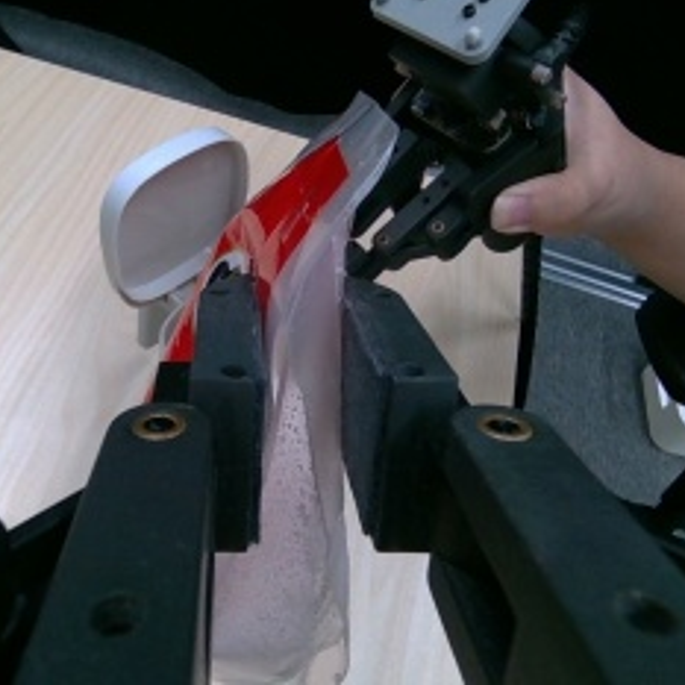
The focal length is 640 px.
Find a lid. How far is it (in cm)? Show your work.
Location: (177, 192)
Edges: (110, 271), (237, 144)
Apparent size = sqrt((237 - 110)^2 + (271 - 144)^2) = 180 px
Physical size ≈ 7.6 cm
Depth = focal length * physical size / apparent size = 640 * 7.6 / 180 = 27.0 cm
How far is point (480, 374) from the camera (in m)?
0.43
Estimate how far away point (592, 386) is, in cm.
119.4
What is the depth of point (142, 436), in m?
0.07
